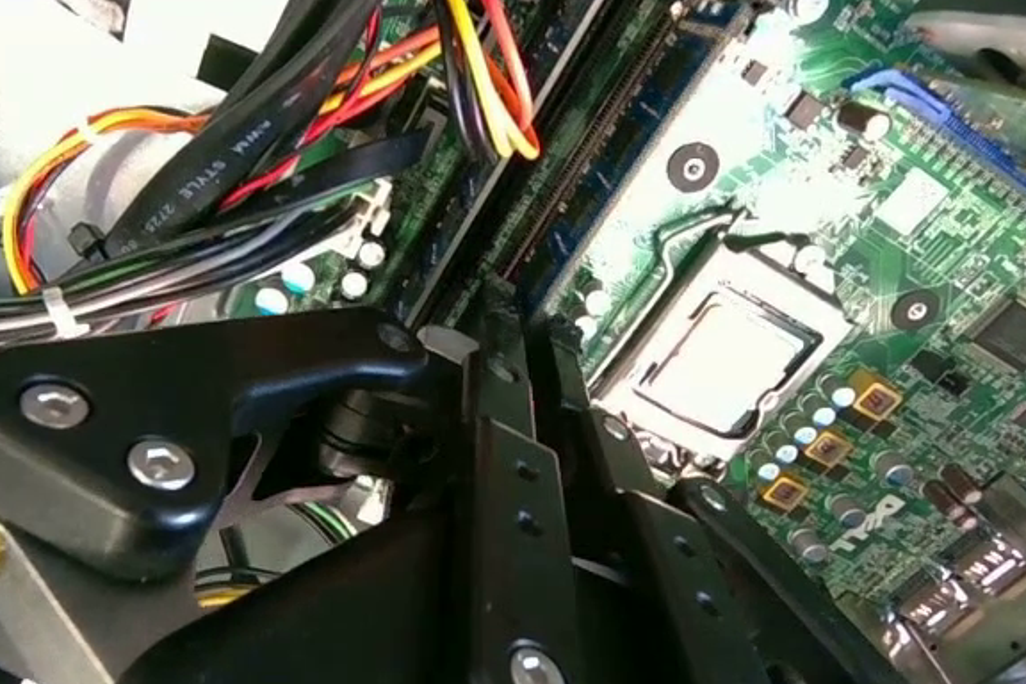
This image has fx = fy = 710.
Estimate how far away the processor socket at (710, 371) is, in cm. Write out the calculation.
Actual size ≈ 5.5 cm
Edge pixels: (659, 436), (791, 271)
Apparent size = √((791 − 659)² + (436 − 271)²) = 211 px
Depth = focal length × actual size ÷ apparent size = 710 × 5.5 ÷ 211 = 18.5 cm
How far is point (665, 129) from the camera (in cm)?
15.1
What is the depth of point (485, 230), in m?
0.165
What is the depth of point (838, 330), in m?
0.180
